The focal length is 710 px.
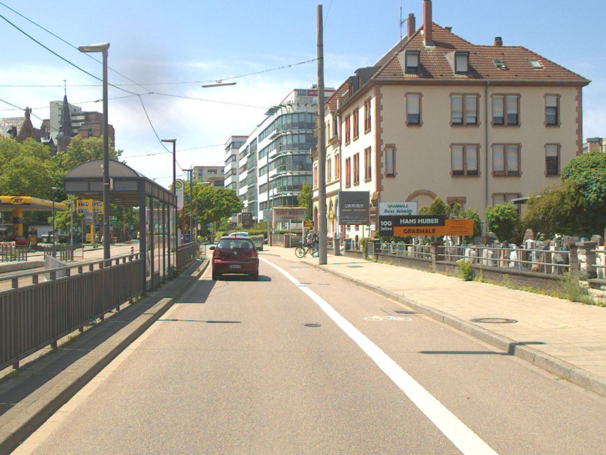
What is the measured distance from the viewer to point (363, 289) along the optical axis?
2136 centimetres

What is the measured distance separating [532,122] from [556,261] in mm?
33248

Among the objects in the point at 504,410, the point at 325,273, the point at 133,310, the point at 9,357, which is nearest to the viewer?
the point at 504,410

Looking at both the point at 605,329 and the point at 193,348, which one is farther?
the point at 605,329

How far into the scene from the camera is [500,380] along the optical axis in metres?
7.87

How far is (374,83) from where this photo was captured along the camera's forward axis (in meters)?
48.9

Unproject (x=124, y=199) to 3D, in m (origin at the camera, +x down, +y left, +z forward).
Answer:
(-0.71, 4.75, 18.78)

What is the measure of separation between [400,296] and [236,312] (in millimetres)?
4533

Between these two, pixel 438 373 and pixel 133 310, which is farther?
pixel 133 310

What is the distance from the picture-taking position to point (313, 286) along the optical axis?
862 inches

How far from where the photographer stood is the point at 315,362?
884cm

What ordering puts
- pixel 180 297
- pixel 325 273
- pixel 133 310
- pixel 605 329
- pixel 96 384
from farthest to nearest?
pixel 325 273 → pixel 180 297 → pixel 133 310 → pixel 605 329 → pixel 96 384

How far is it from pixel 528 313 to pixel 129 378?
8.15 meters

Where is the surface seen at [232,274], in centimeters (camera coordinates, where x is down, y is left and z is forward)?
(150, 233, 2353)

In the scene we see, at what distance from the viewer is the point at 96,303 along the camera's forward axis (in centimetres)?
1103

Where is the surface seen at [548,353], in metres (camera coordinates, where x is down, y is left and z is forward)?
(1.50, -3.07, 9.02)

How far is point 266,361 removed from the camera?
29.3 ft

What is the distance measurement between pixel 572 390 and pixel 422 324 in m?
5.47

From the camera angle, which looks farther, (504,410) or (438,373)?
(438,373)

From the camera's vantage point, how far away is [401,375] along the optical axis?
8221mm

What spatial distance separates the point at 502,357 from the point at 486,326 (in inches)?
84.3

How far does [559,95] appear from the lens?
51134 mm

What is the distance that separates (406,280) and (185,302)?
8414 mm
